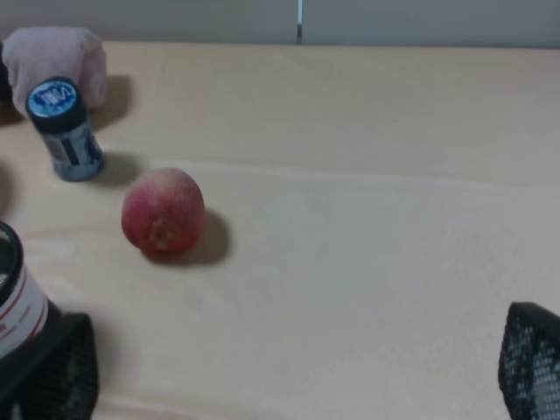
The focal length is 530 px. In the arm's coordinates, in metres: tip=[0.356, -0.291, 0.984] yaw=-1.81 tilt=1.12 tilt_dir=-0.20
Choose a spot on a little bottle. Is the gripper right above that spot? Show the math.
Little bottle: at (64, 130)
Spot straight below the gripper: below the image
Gap right in the image ≈ -0.205 m
Gap up in the image ≈ 0.307 m
Image right, in the arm's axes = (cos(yaw), sin(yaw)) = (cos(-1.81), sin(-1.81)) = (-0.237, -0.972)
Image up, in the arm's axes = (-sin(yaw), cos(yaw)) = (0.972, -0.237)
Move = gap right × image right + gap up × image up = -0.205 × (-0.237, -0.972) + 0.307 × (0.972, -0.237) = (0.347, 0.127) m
New position = tip + move = (0.356, -0.291) + (0.347, 0.127) = (0.703, -0.164) m
Length of the move = √(0.347² + 0.127²) = 0.370 m
Lined up (within 0.02 m)? 0.370 ≥ 0.02, so no
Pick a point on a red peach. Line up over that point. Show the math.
Red peach: at (164, 211)
Spot straight below the gripper: below the image
Gap right in the image ≈ -0.108 m
Gap up in the image ≈ 0.221 m
Image right, in the arm's axes = (cos(yaw), sin(yaw)) = (cos(-1.81), sin(-1.81)) = (-0.237, -0.972)
Image up, in the arm's axes = (-sin(yaw), cos(yaw)) = (0.972, -0.237)
Move = gap right × image right + gap up × image up = -0.108 × (-0.237, -0.972) + 0.221 × (0.972, -0.237) = (0.240, 0.053) m
New position = tip + move = (0.356, -0.291) + (0.240, 0.053) = (0.596, -0.238) m
Length of the move = √(0.240² + 0.053²) = 0.246 m
Lined up already (within 0.02 m)? 0.246 ≥ 0.02, so no
